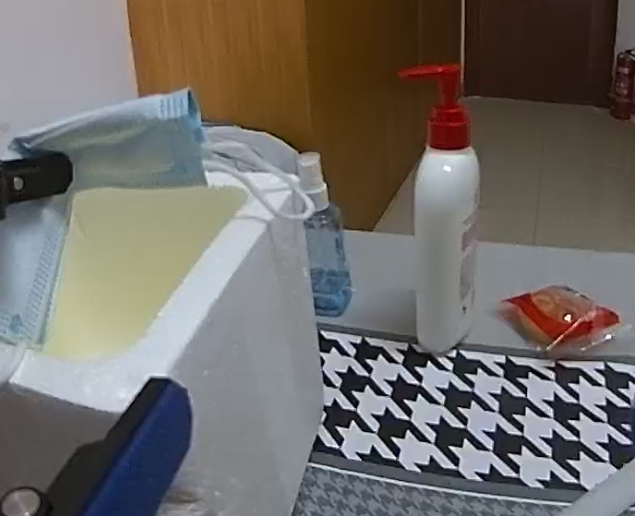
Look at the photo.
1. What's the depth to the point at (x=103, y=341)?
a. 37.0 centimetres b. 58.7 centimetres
a. 37.0 centimetres
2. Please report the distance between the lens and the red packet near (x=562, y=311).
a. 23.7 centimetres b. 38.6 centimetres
b. 38.6 centimetres
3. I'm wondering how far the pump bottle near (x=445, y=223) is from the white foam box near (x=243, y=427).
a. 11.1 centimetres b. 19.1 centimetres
b. 19.1 centimetres
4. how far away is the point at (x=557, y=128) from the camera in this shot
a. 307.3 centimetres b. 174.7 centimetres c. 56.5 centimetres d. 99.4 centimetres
a. 307.3 centimetres
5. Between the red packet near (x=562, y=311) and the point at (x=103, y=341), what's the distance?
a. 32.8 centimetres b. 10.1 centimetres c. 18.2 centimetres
a. 32.8 centimetres
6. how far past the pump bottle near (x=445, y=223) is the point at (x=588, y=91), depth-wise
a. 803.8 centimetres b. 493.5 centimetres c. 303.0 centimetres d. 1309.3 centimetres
c. 303.0 centimetres
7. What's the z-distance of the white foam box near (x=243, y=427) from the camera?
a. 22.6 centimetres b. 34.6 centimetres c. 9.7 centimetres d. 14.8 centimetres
a. 22.6 centimetres
